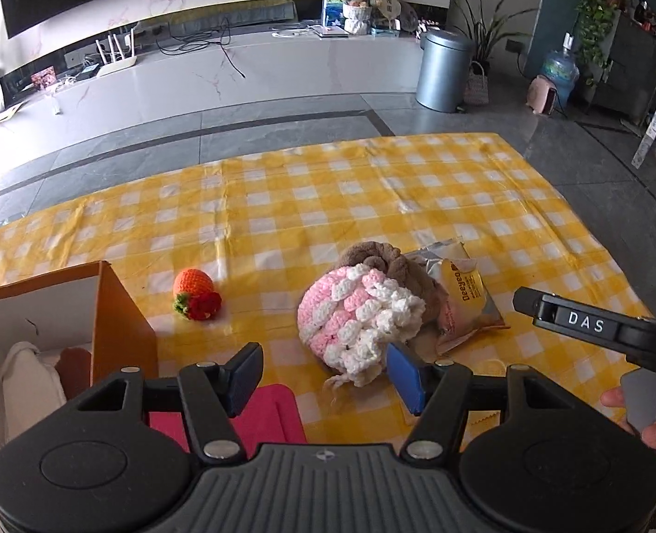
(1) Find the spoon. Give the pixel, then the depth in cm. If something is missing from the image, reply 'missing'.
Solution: missing
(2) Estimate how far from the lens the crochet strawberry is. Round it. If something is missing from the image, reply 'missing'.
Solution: 30 cm
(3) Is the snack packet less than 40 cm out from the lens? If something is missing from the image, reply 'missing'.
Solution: Yes
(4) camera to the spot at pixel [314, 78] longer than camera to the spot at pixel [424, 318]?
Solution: Yes
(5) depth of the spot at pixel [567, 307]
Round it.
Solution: 15 cm
